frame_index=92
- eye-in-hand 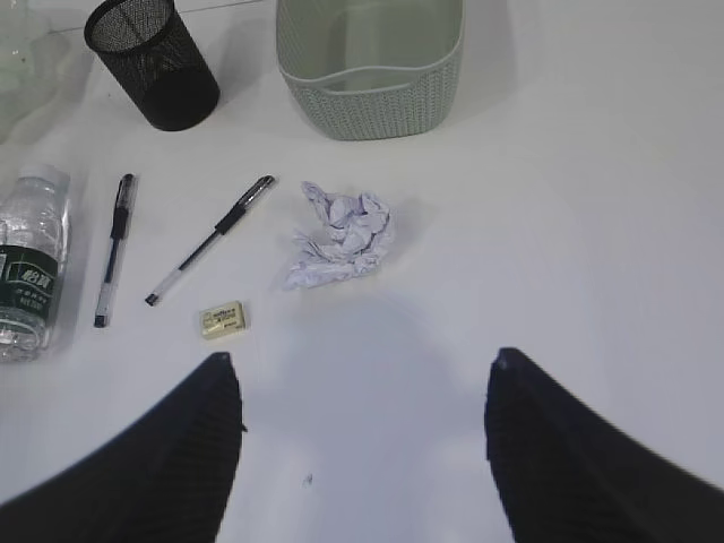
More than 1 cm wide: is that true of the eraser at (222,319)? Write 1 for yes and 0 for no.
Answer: 1
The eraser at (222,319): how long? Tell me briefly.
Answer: close to 3.4 cm
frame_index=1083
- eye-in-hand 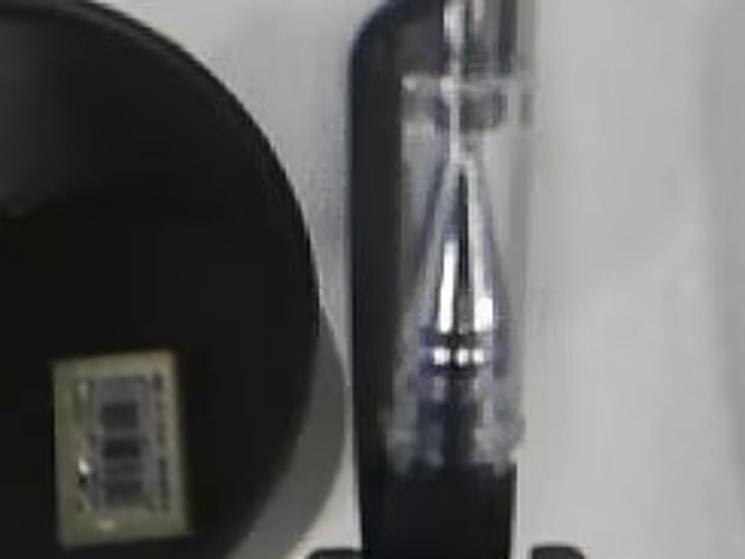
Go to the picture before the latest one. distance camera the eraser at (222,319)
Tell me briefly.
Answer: The camera is 43.5 cm from the eraser at (222,319).
